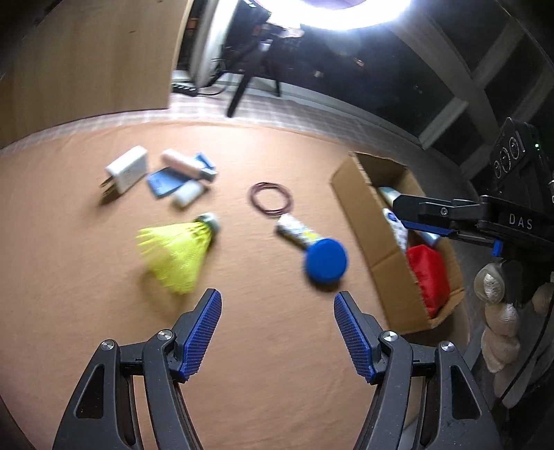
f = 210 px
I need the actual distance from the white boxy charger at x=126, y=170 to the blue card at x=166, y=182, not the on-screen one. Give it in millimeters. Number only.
51

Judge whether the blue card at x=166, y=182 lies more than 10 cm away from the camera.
Yes.

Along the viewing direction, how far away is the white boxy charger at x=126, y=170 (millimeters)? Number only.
181

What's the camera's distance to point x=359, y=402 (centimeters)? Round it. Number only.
16

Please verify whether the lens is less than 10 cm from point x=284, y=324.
No.

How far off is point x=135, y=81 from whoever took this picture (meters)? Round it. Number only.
0.23

